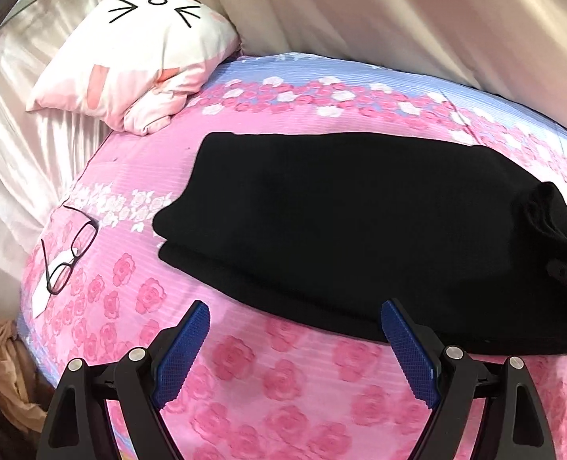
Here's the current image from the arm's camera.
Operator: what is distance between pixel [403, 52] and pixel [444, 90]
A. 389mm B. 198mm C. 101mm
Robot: C
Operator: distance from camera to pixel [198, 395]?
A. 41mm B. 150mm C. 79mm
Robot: B
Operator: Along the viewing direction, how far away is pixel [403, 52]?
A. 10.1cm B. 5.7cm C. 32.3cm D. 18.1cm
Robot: C
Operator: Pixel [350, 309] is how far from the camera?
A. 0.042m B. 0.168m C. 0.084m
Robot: B
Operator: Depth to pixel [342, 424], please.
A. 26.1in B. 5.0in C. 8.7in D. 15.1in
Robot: B
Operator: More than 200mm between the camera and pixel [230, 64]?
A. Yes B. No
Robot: A
